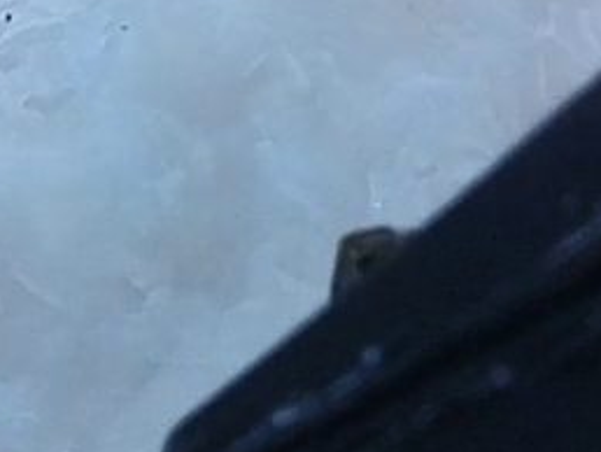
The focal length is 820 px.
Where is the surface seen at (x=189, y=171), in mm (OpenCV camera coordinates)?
(-23, -11, 171)

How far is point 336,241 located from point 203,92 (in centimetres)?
4.8

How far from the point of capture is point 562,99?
192 millimetres

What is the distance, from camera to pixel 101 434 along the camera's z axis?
0.455ft

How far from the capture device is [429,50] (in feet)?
0.645

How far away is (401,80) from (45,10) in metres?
0.090

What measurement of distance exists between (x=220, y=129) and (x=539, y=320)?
149mm

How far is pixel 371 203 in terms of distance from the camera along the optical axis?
17.0 centimetres

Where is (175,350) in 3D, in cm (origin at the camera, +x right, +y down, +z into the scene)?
(-2.3, 2.3, 14.9)

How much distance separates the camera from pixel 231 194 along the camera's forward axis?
6.64 inches

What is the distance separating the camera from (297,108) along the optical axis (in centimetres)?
18.3

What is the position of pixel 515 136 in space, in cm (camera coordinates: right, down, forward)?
(4.9, -2.0, 18.4)

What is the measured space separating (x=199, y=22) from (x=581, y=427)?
6.96 inches

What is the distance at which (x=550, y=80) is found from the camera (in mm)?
195

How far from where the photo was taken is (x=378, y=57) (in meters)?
0.194

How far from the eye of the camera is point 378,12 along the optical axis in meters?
0.203
